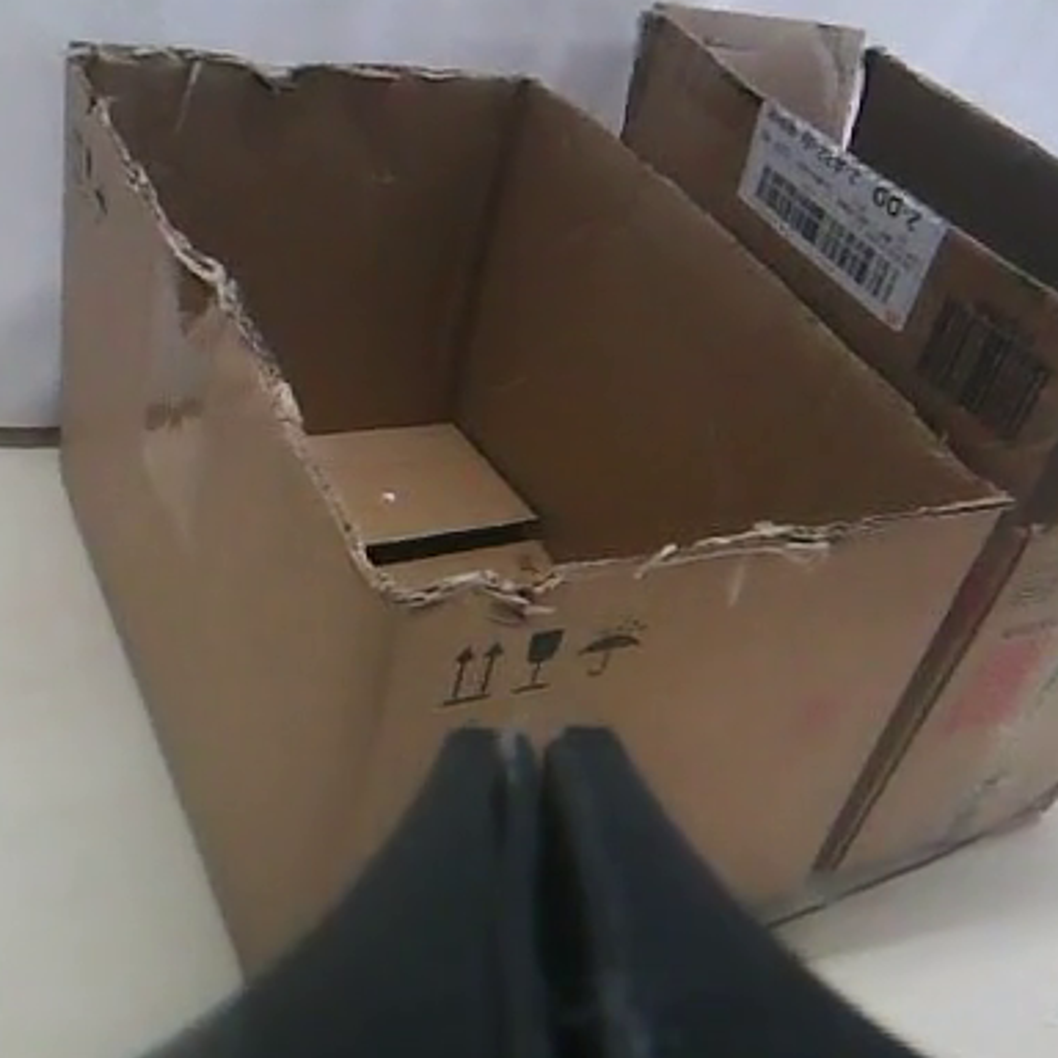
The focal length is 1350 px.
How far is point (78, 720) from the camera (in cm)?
52.7
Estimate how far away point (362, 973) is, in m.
0.07
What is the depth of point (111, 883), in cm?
46.9
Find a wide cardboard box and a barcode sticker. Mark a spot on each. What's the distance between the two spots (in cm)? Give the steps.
Wide cardboard box: pixel (453, 436), depth ~ 74.3 cm
Barcode sticker: pixel (814, 191), depth ~ 51.4 cm
Gap in the image plane ~ 17.1 cm
Depth gap = 74.3 - 51.4 = 22.9 cm
Distance = sqrt(gap in the image plane**2 + depth gap**2) = sqrt(17.1**2 + 22.9**2) = 28.6 cm
